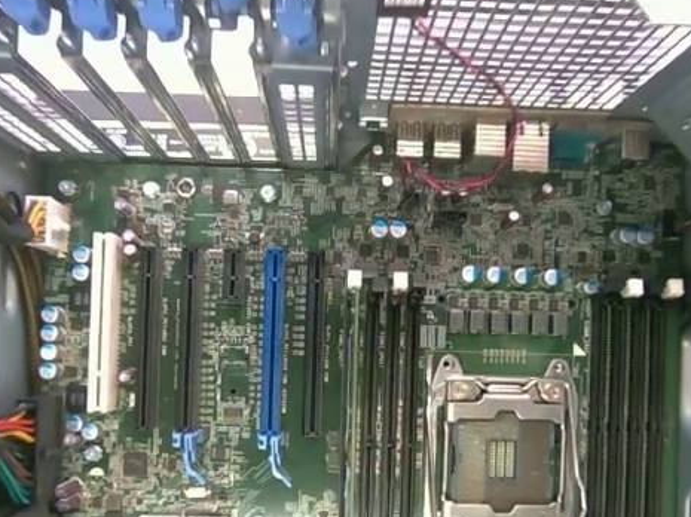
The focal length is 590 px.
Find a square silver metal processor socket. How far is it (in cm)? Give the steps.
Location: (504, 474)
Edges: (427, 456), (577, 461)
Apparent size = √((577 - 427)² + (461 - 456)²) = 150 px
True size ≈ 7.7 cm
Distance from the camera = focal length × true size / apparent size = 590 × 7.7 / 150 = 30.3 cm
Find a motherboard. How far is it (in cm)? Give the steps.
Location: (358, 357)
Edges: (66, 401), (675, 401)
Apparent size = 675 - 66 = 609 px
True size ≈ 30.9 cm
Distance from the camera = focal length × true size / apparent size = 590 × 30.9 / 609 = 29.9 cm
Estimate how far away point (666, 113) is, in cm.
24.2
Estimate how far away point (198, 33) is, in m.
0.186
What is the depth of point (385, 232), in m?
0.290
